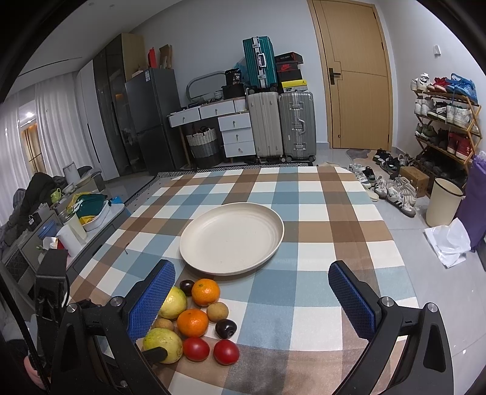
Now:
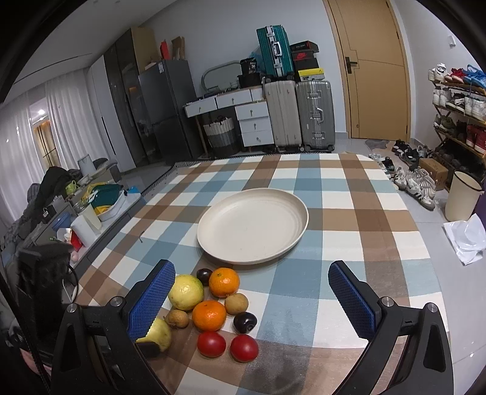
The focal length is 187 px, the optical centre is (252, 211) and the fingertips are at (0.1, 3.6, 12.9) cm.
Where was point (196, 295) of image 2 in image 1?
[180, 304]
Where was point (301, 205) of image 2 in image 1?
[277, 219]
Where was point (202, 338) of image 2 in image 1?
[187, 343]
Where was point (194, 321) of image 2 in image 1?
[179, 328]
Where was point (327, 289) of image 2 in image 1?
[303, 297]
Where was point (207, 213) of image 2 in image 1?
[189, 226]
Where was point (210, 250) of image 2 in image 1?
[192, 262]
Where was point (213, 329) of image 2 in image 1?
[197, 335]
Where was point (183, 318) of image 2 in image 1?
[168, 326]
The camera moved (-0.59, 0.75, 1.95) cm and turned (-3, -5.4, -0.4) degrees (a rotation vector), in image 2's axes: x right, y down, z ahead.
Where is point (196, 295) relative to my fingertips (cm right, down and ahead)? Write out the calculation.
Same point in image 1: (180, 304)
Lens distortion: too large to triangulate
Depth ~ 20.7 cm
Right of the camera ~ -6.8 cm
Down from the camera ~ 10.4 cm
From the fingertips = (right, down, depth) - fingertips = (-6.8, 10.4, 20.7) - (0.1, 3.6, 12.9) = (-6.9, 6.8, 7.8) cm
Between the fingers? no
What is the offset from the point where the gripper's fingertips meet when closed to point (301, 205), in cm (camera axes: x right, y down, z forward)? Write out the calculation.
Same point in image 1: (277, 219)
Lens distortion: small
Without the rotation = (277, 219) rotated by (3, 5.4, 0.4) degrees = (295, 209)
Shift in x = 295 - 301 = -6 px, too small to triangulate
Depth ~ 32.8 cm
Right of the camera ~ 8.9 cm
Down from the camera ~ -0.9 cm
From the fingertips = (right, down, depth) - fingertips = (8.9, -0.9, 32.8) - (0.1, 3.6, 12.9) = (8.8, -4.5, 19.9) cm
Between the fingers? no
